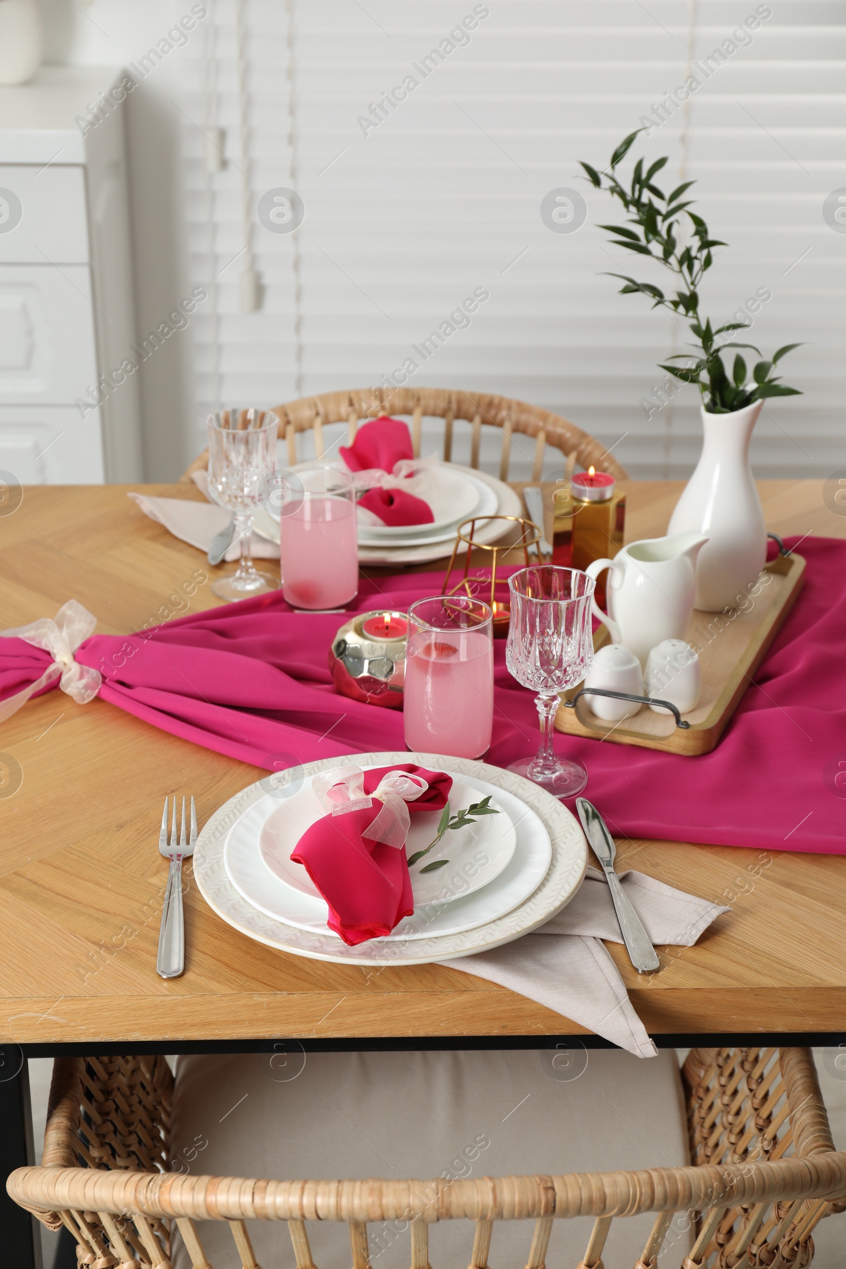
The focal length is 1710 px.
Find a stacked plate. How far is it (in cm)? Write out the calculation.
Position in the image: (449, 896)
Edge pixels: (194, 873), (586, 862)
Span in the image = √((586 − 194)² + (873 − 862)²) = 392 px
Actual span ≈ 28.2 cm
Depth = focal length × actual span / span in the image = 1710 × 28.2 / 392 = 123.0 cm
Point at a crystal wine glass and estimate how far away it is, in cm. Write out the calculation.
Position in the image: (549, 659)
Edge pixels: (549, 565), (554, 796)
Span in the image = √((554 − 549)² + (796 − 565)²) = 231 px
Actual span ≈ 18.3 cm
Depth = focal length × actual span / span in the image = 1710 × 18.3 / 231 = 135.5 cm
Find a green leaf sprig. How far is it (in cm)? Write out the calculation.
Position in the image: (690, 273)
Edge pixels: (617, 149), (746, 405)
Span in the image = √((746 − 617)² + (405 − 149)²) = 287 px
Actual span ≈ 26.4 cm
Depth = focal length × actual span / span in the image = 1710 × 26.4 / 287 = 157.3 cm
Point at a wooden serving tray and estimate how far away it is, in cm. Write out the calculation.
Position in the image: (718, 667)
Edge pixels: (614, 743), (805, 572)
Span in the image = √((805 − 614)² + (743 − 572)²) = 256 px
Actual span ≈ 22.6 cm
Depth = focal length × actual span / span in the image = 1710 × 22.6 / 256 = 151.0 cm
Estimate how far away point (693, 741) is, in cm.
139.9
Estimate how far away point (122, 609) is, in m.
1.65
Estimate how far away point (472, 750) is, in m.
1.40
